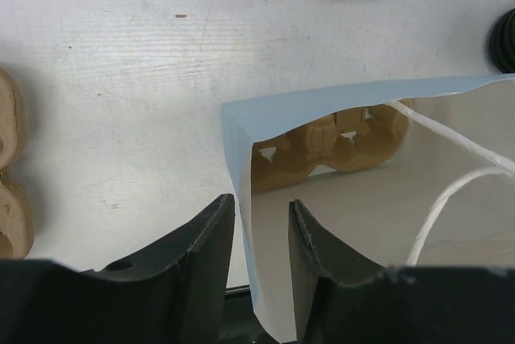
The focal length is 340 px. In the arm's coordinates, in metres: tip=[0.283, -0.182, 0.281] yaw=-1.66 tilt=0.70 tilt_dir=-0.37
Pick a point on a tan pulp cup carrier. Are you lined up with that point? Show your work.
Tan pulp cup carrier: pixel (15, 226)
Spot straight below the gripper: (221, 133)
Error right in the picture ≈ -0.209 m
Error up in the picture ≈ -0.080 m
Picture right, in the arm's axes = (cos(yaw), sin(yaw)) = (cos(-1.66), sin(-1.66)) = (-0.089, -0.996)
Picture up, in the arm's axes = (-sin(yaw), cos(yaw)) = (0.996, -0.089)
Move = error right · picture right + error up · picture up = -0.209 · (-0.089, -0.996) + (-0.080) · (0.996, -0.089) = (-0.061, 0.215) m
Target = tip + move = (0.283, -0.182) + (-0.061, 0.215) = (0.222, 0.033) m
Distance to move = √((-0.061)² + 0.215²) = 0.223 m
Lined up (within 0.02 m)? 0.223 ≥ 0.02, so no
